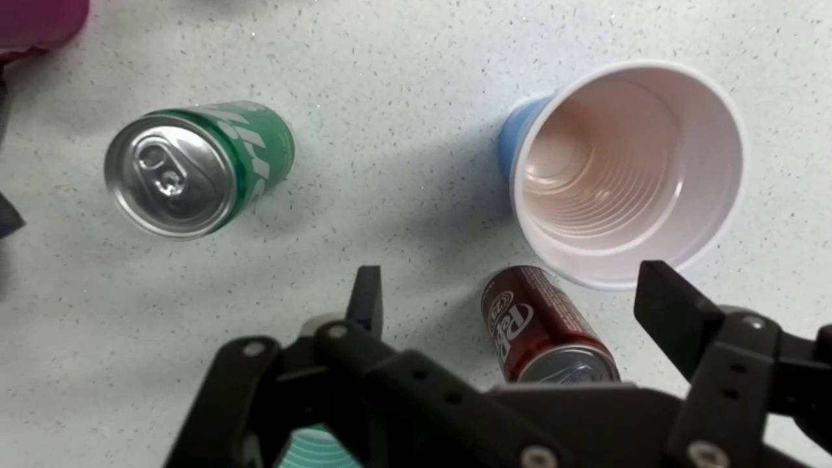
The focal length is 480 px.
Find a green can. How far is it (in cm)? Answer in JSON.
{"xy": [257, 146], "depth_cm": 23.0}
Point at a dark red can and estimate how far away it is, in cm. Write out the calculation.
Position in the image: (536, 312)
Edges: (496, 347), (583, 317)
Apparent span = √((583 - 496)² + (347 - 317)²) = 92 px
Actual span ≈ 5.1 cm
Distance from the camera = focal length × actual span / apparent span = 480 × 5.1 / 92 = 26.6 cm
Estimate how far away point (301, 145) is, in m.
0.305
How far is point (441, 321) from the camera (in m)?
0.346
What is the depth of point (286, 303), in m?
0.339
